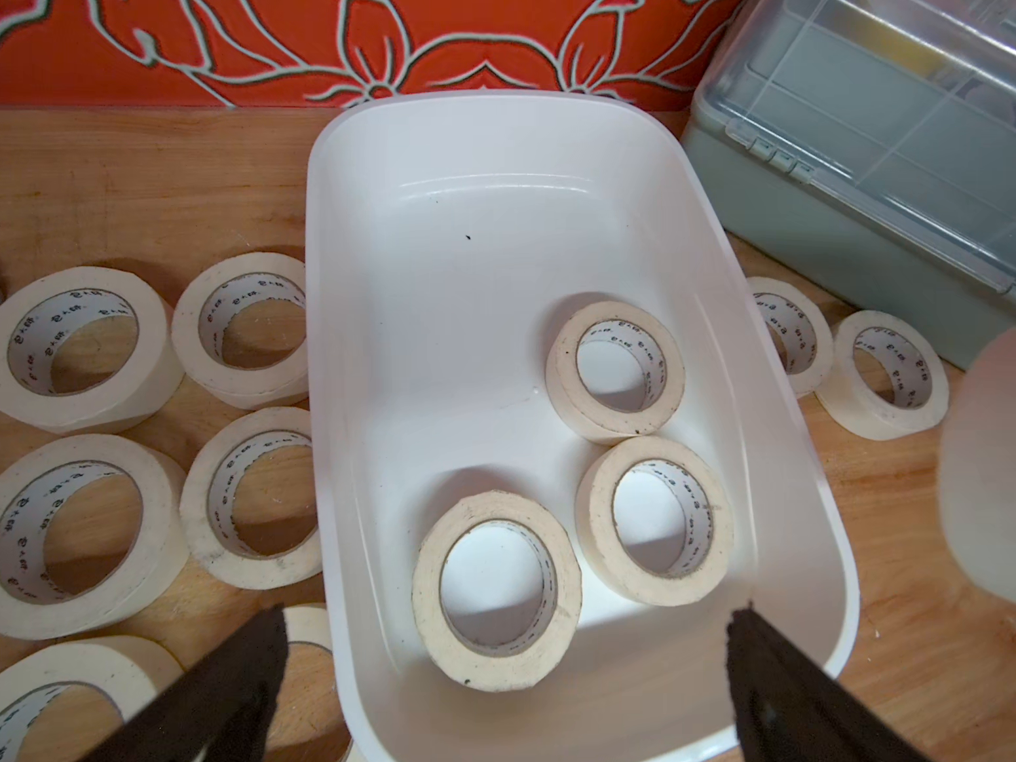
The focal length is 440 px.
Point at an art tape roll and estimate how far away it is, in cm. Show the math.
Location: (80, 296)
Edge pixels: (76, 267), (80, 431)
Size in pixels = sqrt((80 - 76)^2 + (431 - 267)^2) = 164 px
True size: about 12.0 cm
Depth = focal length * true size / size in pixels = 440 * 12.0 / 164 = 32.2 cm
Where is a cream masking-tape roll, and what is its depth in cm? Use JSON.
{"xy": [246, 280], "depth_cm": 35.6}
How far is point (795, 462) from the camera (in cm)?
31.9
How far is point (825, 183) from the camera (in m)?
0.376
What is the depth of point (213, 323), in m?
0.352
